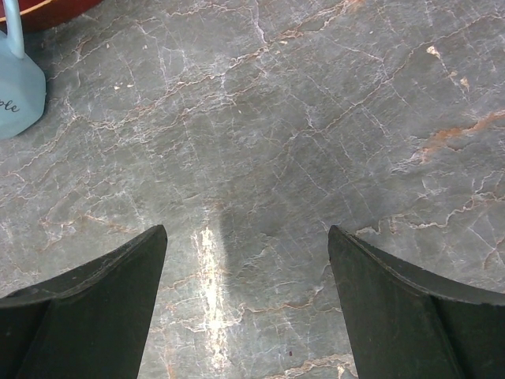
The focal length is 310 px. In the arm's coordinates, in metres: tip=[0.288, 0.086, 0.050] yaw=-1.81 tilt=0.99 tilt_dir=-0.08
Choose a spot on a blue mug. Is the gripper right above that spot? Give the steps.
Blue mug: pixel (21, 78)
Spot straight below the gripper: (262, 231)
Gap right in the picture: about -0.151 m
Gap up in the picture: about 0.099 m
Picture right, in the arm's axes = (cos(yaw), sin(yaw)) = (cos(-1.81), sin(-1.81)) = (-0.237, -0.972)
Picture up, in the arm's axes = (-sin(yaw), cos(yaw)) = (0.972, -0.237)
Move = gap right * picture right + gap up * picture up = -0.151 * (-0.237, -0.972) + 0.099 * (0.972, -0.237) = (0.132, 0.123) m
Target = tip + move = (0.288, 0.086) + (0.132, 0.123) = (0.420, 0.209) m
Length of the move = sqrt(0.132^2 + 0.123^2) = 0.180 m
Lined up (within 0.02 m)? 0.180 >= 0.02, so no
